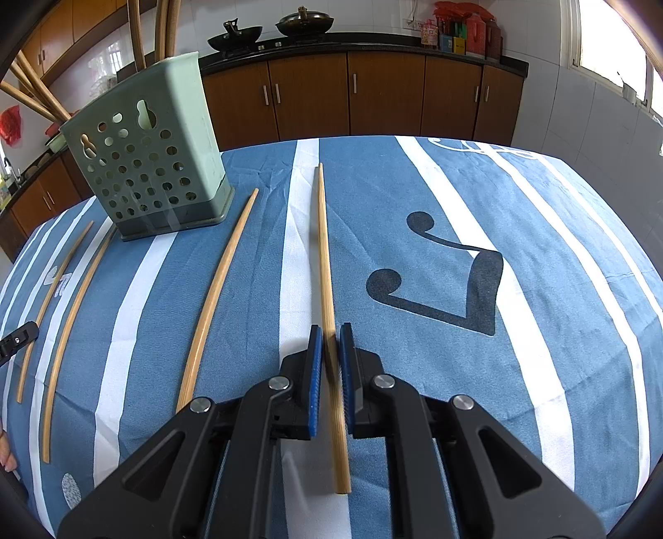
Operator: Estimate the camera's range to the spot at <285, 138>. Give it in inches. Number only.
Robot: 48.5
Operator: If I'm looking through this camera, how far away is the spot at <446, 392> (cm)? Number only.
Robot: 10.8
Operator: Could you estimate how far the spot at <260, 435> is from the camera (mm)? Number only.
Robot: 55
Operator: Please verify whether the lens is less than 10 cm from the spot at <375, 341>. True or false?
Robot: False.
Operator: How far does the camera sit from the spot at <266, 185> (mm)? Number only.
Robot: 237
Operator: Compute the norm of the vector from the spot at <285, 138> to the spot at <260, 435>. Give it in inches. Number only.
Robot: 55.6
